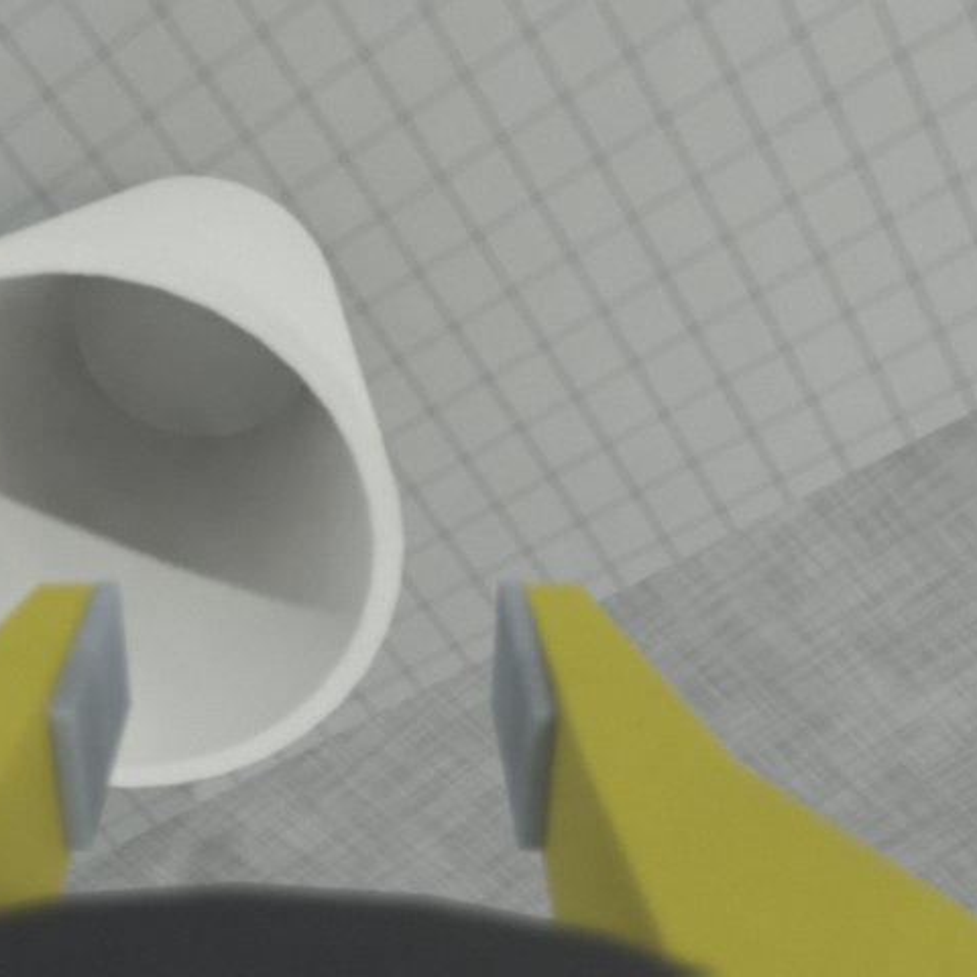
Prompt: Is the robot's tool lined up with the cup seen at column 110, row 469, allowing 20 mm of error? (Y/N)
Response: N.

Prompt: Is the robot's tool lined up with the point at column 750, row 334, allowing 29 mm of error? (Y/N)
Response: N.

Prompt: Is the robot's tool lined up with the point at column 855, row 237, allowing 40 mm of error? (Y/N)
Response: N.

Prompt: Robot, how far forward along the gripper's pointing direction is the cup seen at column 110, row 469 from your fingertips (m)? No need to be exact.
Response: 0.07 m.

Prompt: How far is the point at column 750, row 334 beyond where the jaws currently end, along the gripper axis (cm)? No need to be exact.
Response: 9 cm.

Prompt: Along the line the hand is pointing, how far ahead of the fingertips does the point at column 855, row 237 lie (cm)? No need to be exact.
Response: 9 cm.

